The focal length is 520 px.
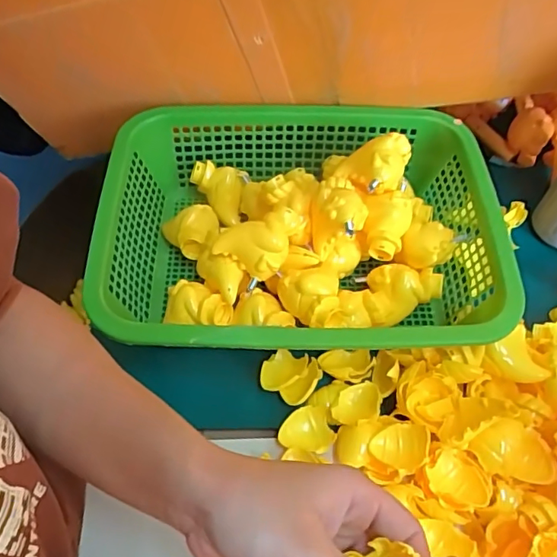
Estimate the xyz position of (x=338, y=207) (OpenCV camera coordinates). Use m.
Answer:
(0.052, -0.061, 0.445)

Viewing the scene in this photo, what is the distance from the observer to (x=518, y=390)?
0.418 metres

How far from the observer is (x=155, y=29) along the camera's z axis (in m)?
0.462

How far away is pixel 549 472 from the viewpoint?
1.245 feet

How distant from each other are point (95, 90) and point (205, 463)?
1.330ft

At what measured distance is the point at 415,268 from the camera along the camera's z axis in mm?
480

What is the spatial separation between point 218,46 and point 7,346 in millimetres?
325

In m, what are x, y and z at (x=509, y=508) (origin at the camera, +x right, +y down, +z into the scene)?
(0.168, 0.167, 0.378)

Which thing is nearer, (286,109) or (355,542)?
(355,542)

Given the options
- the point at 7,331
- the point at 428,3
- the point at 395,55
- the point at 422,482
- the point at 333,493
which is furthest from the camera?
the point at 395,55

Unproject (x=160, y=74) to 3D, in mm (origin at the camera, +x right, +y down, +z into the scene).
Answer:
(-114, -198, 503)

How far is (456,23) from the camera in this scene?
440 mm

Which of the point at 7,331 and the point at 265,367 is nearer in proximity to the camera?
the point at 7,331

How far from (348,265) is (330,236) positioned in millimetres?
47

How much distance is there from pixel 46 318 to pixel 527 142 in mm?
532

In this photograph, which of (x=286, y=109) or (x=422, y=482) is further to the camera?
(x=286, y=109)

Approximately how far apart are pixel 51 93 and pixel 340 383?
1.308ft

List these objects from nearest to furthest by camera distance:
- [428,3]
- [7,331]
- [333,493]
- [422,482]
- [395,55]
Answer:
[333,493] < [7,331] < [422,482] < [428,3] < [395,55]

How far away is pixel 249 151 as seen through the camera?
55.7 cm

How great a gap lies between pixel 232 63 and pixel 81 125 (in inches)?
7.06

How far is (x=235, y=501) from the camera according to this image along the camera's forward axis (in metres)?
0.240

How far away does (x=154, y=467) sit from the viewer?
25.6 cm

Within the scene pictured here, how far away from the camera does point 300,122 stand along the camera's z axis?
0.533 metres
